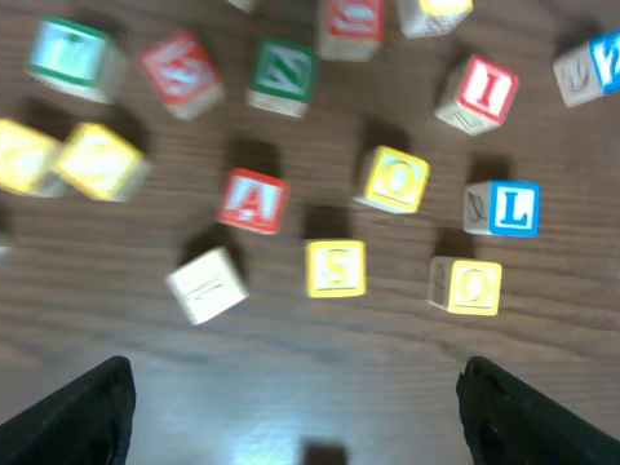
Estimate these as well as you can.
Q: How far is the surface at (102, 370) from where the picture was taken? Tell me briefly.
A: The surface at (102, 370) sits about 8.2 cm away.
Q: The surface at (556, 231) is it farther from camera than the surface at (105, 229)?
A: Yes.
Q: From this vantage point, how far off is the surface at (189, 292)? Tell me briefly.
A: Maybe 21.6 cm.
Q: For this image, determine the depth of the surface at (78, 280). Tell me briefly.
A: 23.6 cm from the camera.
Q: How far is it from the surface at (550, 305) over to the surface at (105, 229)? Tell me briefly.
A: Best guess: 28.5 cm.
